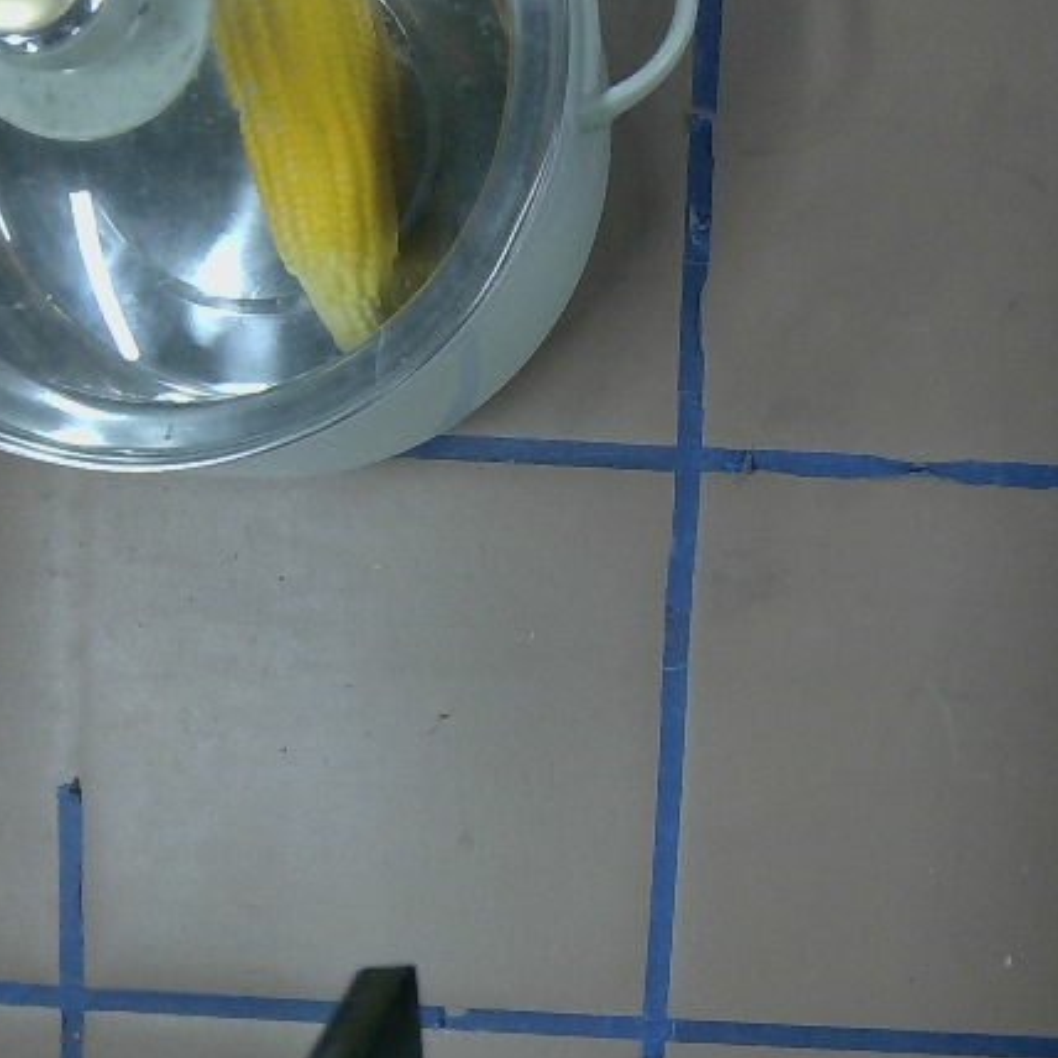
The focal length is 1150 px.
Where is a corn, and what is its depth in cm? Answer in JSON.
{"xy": [302, 38], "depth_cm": 35.3}
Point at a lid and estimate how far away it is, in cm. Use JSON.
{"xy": [119, 290], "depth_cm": 40.6}
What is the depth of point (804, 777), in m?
0.473
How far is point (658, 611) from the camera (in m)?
0.465
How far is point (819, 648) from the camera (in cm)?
46.7
